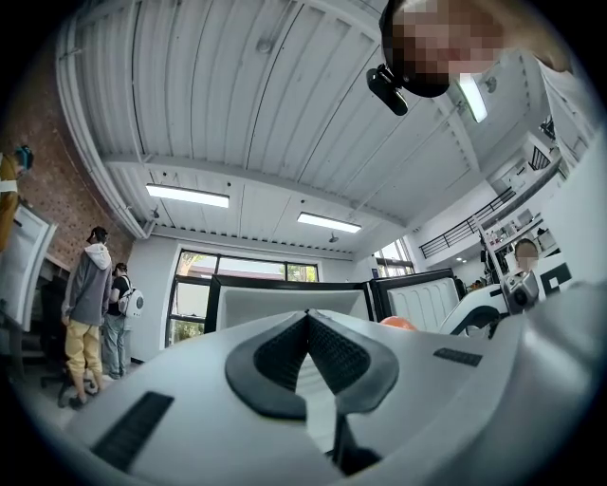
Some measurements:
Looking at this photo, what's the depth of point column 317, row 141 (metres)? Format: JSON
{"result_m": 1.491}
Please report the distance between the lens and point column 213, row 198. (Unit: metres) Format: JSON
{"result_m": 1.625}
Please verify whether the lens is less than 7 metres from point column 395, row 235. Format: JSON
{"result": true}
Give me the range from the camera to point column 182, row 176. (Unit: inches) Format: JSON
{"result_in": 63.0}
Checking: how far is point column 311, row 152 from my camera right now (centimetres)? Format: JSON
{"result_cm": 160.6}
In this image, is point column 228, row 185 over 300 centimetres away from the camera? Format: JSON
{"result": false}
